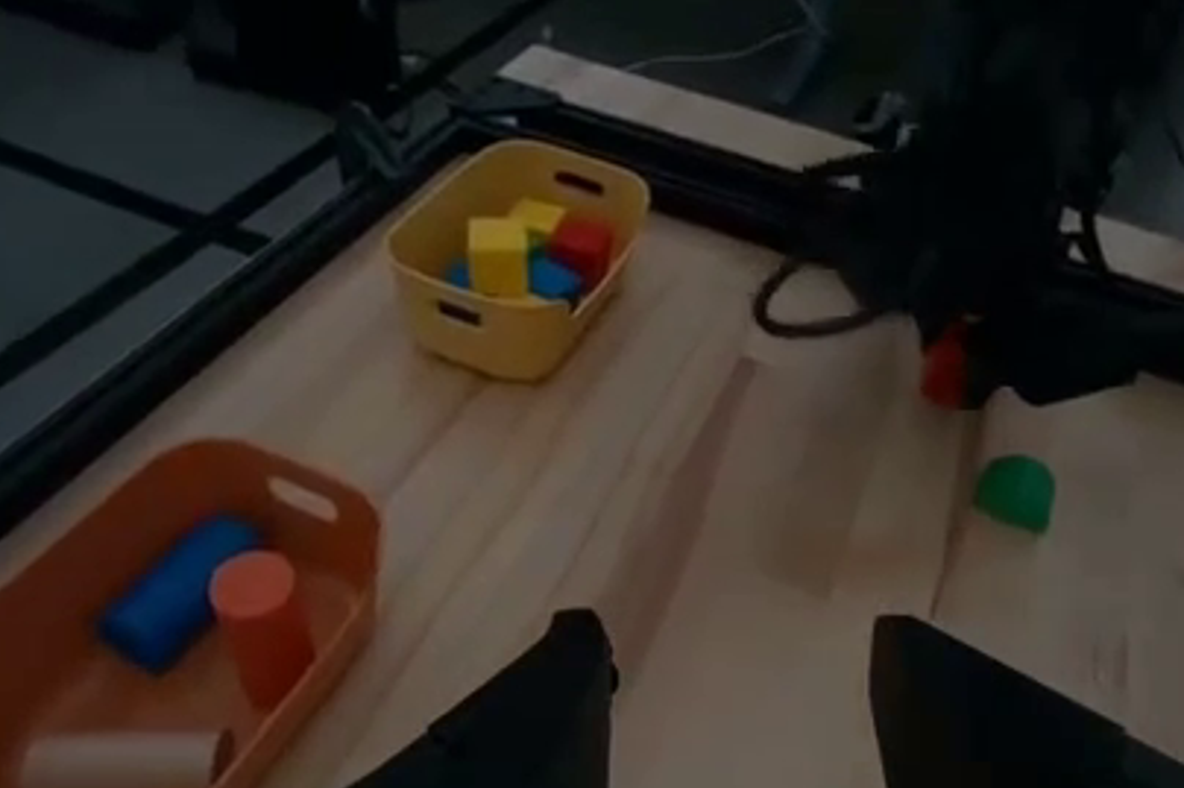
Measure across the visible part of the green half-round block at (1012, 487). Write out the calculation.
Physical span: about 3.8 cm
Opposite edges: (979, 476), (1051, 500)
Apparent span = sqrt((1051 - 979)^2 + (500 - 476)^2) = 76 px
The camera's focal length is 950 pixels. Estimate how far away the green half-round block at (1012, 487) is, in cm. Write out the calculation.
Depth = focal length * physical span / apparent span = 950 * 3.8 / 76 = 47.5 cm
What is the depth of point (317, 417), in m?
0.477
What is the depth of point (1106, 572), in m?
0.476
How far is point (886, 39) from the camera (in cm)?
289.7
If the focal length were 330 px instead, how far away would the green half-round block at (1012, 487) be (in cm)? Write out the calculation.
Depth = focal length * physical span / apparent span = 330 * 3.8 / 76 = 16.5 cm
